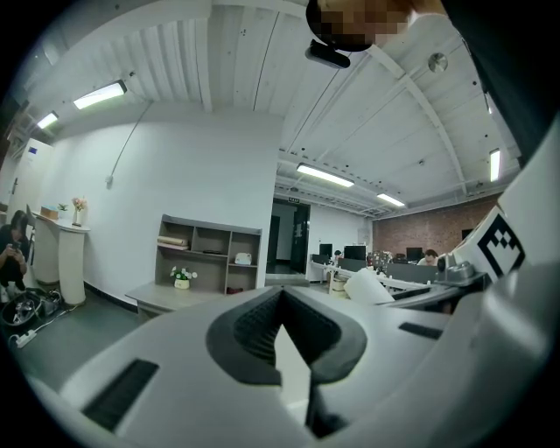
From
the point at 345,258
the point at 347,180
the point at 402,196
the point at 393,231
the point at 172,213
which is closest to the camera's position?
the point at 172,213

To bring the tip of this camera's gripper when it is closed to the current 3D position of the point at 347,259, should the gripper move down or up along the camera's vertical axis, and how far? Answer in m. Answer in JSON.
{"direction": "down", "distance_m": 0.945}

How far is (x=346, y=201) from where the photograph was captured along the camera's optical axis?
544.7cm

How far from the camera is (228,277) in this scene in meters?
1.382

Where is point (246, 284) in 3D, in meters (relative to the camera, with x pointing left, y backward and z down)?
(0.420, -1.430, 0.718)

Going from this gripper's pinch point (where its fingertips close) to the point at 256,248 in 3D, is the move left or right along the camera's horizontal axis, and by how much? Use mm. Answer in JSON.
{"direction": "left", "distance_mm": 310}

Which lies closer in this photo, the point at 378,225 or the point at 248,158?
the point at 248,158

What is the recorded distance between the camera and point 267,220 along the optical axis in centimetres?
164.0

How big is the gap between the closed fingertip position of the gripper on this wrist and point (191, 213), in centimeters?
164.4

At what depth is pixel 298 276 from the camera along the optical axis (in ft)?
15.934

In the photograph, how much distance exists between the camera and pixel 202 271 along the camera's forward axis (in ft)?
4.285

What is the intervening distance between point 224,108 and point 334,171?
3103 millimetres

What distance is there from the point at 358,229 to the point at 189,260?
705.2cm

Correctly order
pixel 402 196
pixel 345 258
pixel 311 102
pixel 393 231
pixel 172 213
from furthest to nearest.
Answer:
1. pixel 393 231
2. pixel 402 196
3. pixel 345 258
4. pixel 311 102
5. pixel 172 213

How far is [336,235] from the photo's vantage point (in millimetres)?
5774

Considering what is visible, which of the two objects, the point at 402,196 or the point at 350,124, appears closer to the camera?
the point at 350,124

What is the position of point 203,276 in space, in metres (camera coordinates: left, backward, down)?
(0.890, -1.299, 0.604)

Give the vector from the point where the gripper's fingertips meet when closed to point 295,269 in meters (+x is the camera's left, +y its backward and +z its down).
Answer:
(-0.551, -5.280, 1.879)

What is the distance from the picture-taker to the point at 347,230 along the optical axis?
6.026 meters

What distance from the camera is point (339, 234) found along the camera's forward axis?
19.151ft

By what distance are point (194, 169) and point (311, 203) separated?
4.861 metres

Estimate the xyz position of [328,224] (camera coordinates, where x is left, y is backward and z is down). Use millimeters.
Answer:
(-2095, -5737, 33)

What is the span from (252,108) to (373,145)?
2560 mm

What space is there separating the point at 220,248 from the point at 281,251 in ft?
13.660

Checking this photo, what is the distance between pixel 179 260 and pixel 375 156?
13.854ft

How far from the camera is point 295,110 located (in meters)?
1.787
